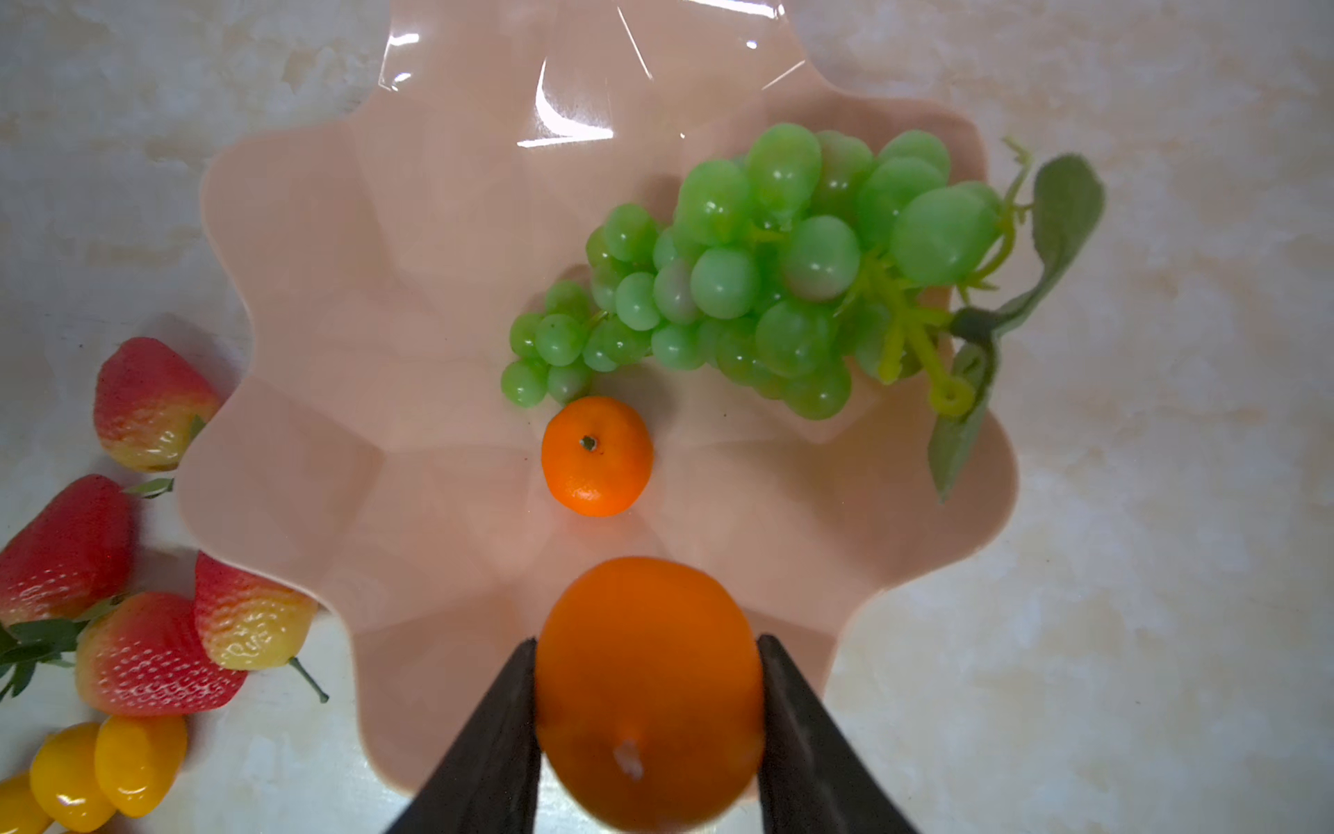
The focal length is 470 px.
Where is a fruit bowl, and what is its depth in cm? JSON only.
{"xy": [391, 224], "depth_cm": 18.4}
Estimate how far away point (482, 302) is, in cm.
20.6
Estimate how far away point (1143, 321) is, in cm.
20.0
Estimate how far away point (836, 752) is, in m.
0.067
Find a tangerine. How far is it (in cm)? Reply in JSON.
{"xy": [646, 673], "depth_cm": 7.6}
